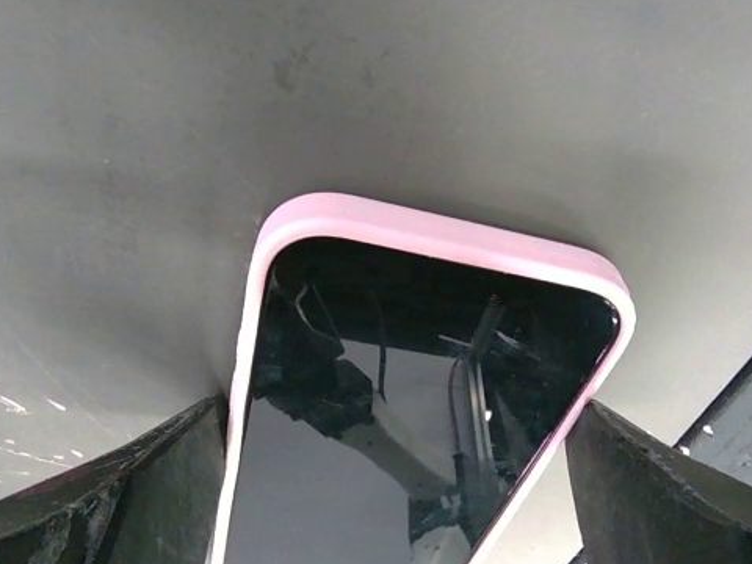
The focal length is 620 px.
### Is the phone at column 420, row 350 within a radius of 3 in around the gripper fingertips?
yep

